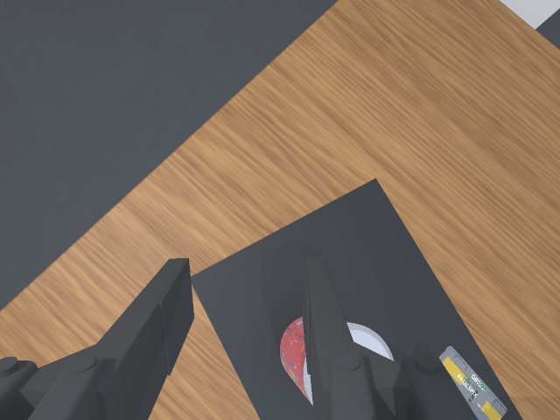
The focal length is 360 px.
Input: Should the gripper go up or down in the onboard camera view so it's aimed squarely at the card at <472, 387>?
Output: down
Input: Report the distance the spot at pixel <494, 263> lies ahead of the fingertips along the gripper's heading. In cm, please. Digits only.
Output: 26.8
Input: From the jaws, how far left or right is the spot at pixel <494, 263> in cm? Digits only. Use signs: + is right.
Output: 25.3
